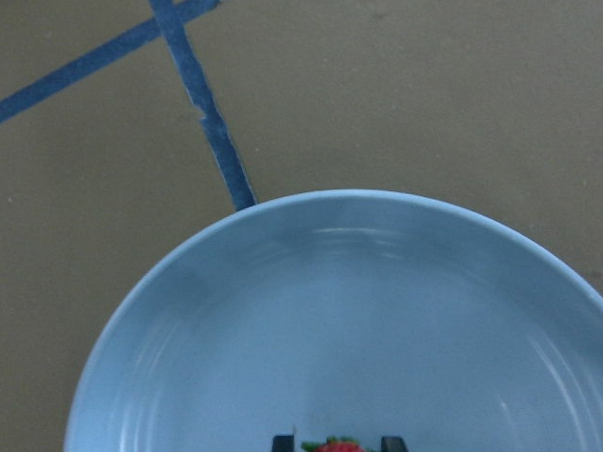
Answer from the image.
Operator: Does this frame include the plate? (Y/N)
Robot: Y
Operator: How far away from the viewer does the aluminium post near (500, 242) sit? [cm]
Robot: Aluminium post not visible
